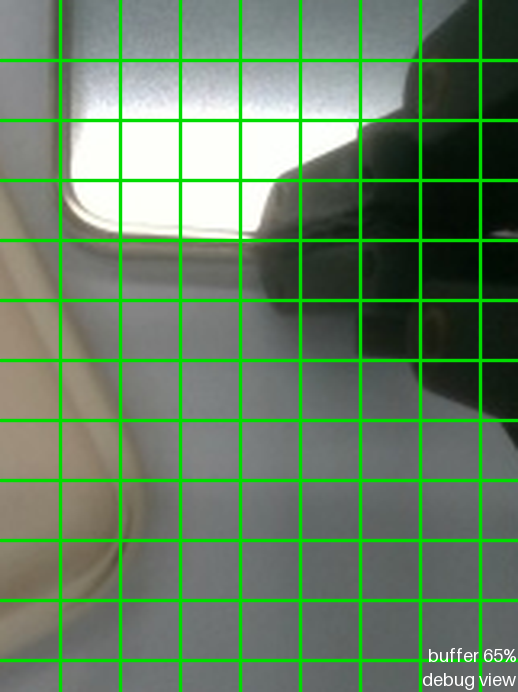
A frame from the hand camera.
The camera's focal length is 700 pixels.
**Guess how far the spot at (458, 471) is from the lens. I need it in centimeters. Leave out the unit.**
11.2

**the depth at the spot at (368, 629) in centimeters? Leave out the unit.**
10.6

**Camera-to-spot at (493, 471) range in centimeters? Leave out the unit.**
11.3

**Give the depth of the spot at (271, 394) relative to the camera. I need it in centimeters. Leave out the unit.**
10.8

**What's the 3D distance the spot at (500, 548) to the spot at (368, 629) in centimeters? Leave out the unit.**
2.5

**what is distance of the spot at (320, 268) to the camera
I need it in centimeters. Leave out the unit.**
8.2

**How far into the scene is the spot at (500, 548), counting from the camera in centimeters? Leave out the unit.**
11.2

